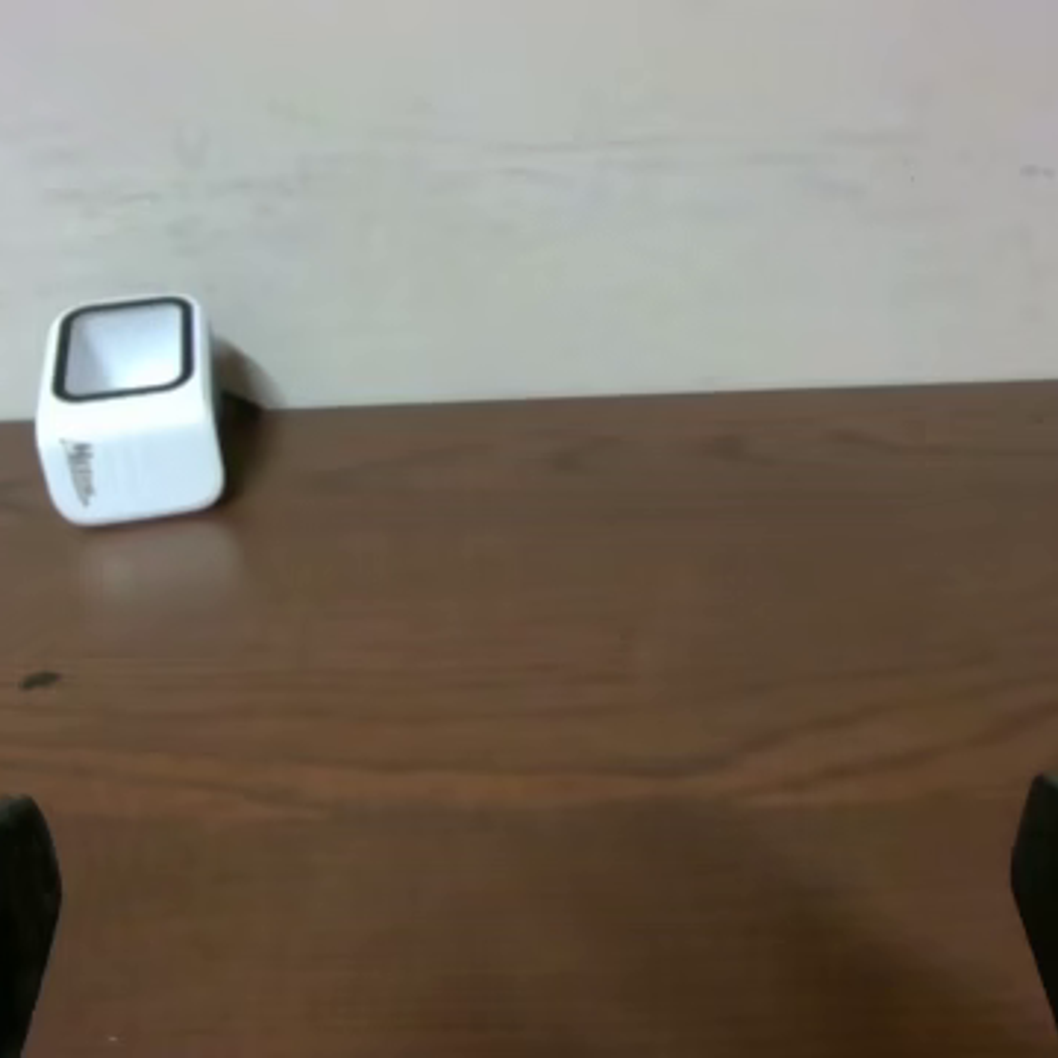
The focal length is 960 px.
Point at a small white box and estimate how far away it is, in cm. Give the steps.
Location: (130, 392)
Opposite edges: (37, 421), (215, 399)
Span in pixels = √((215 - 37)² + (421 - 399)²) = 179 px
Real span ≈ 8.6 cm
Distance from the camera = focal length × real span / span in pixels = 960 × 8.6 / 179 = 46.1 cm
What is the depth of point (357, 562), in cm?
45.4
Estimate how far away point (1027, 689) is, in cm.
35.3
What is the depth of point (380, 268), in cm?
56.6
